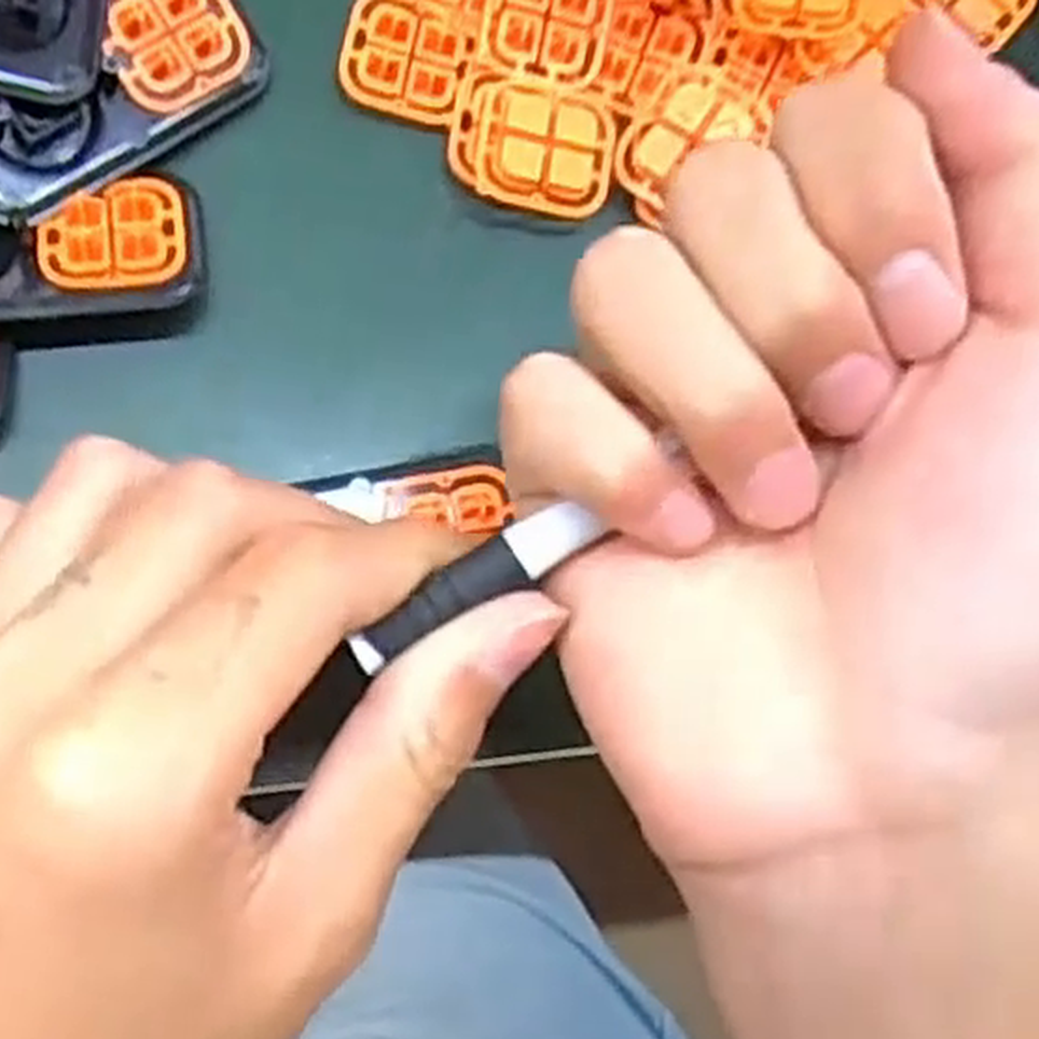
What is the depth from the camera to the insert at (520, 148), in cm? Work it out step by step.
Opposite edges: (446, 148), (615, 148)
True span parallel to the image plane ≈ 3.8 cm
Span in pixels = 615 − 446 = 169 px
Focal length ≈ 1270 px
Depth = focal length × true span / span in pixels = 1270 × 3.8 / 169 = 28.6 cm
